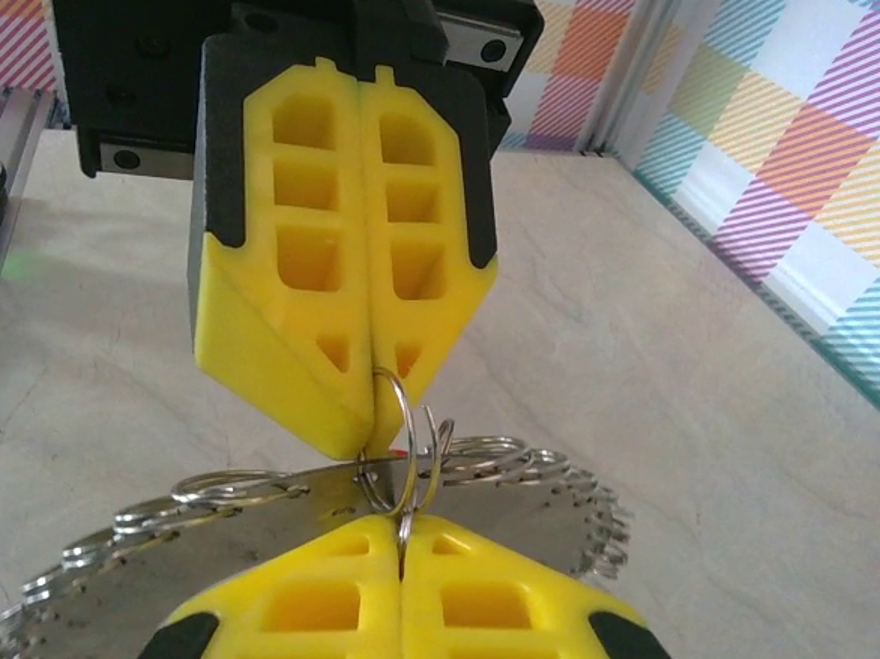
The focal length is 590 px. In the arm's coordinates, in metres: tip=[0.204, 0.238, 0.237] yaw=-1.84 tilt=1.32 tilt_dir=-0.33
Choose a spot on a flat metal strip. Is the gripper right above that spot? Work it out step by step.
Flat metal strip: at (221, 529)
Going straight down, the gripper lands: below the image
Error right in the image: about -0.029 m
Error up in the image: about 0.008 m
Image right, in the arm's axes = (cos(yaw), sin(yaw)) = (cos(-1.84), sin(-1.84)) = (-0.266, -0.964)
Image up, in the arm's axes = (-sin(yaw), cos(yaw)) = (0.964, -0.266)
Move = error right * image right + error up * image up = -0.029 * (-0.266, -0.964) + 0.008 * (0.964, -0.266) = (0.015, 0.026) m
New position = tip + move = (0.204, 0.238) + (0.015, 0.026) = (0.219, 0.264) m
Length of the move = sqrt(0.015^2 + 0.026^2) = 0.030 m
Lined up (within 0.02 m)? 0.030 >= 0.02, so no
